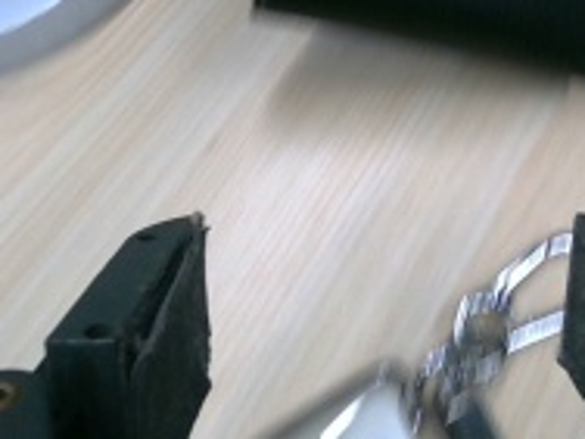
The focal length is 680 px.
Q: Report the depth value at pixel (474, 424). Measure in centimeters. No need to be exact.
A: 15 cm
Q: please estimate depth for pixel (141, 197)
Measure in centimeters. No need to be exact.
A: 19 cm
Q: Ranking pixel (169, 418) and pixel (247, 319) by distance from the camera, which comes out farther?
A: pixel (247, 319)
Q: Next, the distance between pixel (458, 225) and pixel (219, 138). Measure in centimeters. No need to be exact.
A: 7 cm
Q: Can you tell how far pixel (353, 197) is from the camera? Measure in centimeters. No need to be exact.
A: 19 cm
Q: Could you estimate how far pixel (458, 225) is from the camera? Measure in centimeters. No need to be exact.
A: 18 cm
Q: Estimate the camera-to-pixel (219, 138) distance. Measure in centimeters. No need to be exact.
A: 20 cm
